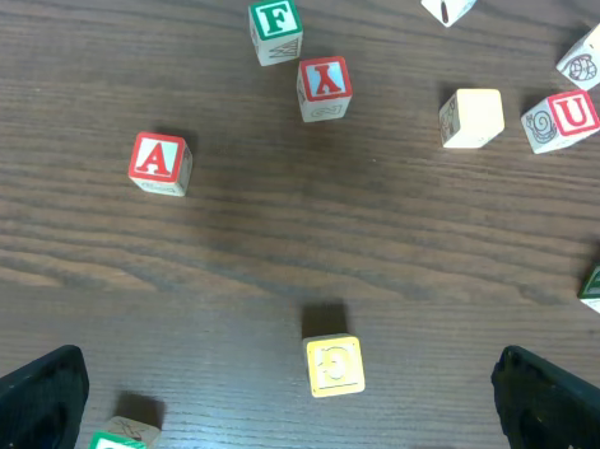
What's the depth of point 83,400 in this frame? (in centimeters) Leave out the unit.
9.5
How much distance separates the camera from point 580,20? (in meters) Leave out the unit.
0.331
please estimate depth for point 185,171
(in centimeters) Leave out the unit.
26.3
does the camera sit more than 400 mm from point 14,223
No
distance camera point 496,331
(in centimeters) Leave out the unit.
27.5
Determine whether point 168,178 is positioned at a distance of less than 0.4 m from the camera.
Yes
